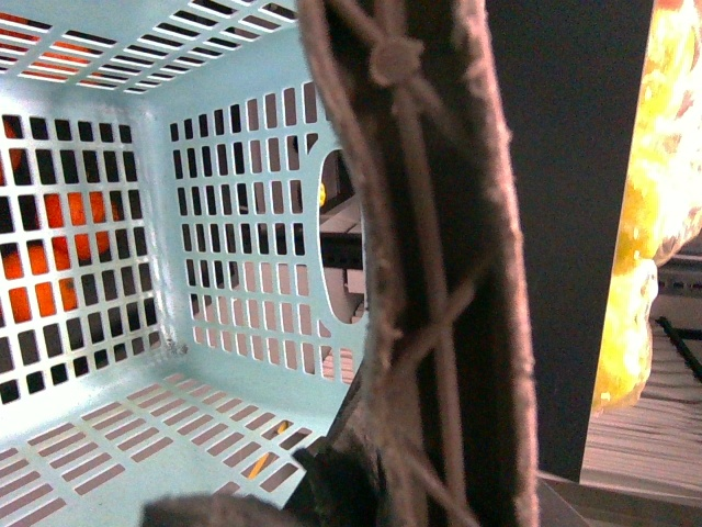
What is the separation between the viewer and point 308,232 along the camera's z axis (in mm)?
281

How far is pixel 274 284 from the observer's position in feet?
1.016

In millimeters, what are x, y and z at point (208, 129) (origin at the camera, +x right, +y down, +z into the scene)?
(-100, -99, 308)

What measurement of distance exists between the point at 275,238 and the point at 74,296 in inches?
5.54

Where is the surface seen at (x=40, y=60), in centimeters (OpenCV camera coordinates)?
(-16.6, -11.2, 23.2)

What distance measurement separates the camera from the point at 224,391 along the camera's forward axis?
0.336 meters

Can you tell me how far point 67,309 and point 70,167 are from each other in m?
0.095

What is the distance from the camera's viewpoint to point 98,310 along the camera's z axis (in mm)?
306

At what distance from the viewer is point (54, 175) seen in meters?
0.279

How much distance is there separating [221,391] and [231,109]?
0.679 ft

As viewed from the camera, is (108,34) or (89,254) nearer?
(108,34)

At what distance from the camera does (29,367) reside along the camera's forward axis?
27.3cm

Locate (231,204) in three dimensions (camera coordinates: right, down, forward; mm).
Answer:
(-84, -46, 311)

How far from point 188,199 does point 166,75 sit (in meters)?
0.087

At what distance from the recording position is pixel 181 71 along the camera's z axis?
0.912ft

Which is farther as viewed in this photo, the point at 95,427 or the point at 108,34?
the point at 95,427

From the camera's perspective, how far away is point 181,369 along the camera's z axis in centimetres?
36.0

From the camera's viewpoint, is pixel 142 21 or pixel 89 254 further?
pixel 89 254

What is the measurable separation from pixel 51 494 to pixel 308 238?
0.201 metres

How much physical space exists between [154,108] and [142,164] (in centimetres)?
4.2

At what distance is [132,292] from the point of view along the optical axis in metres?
0.328
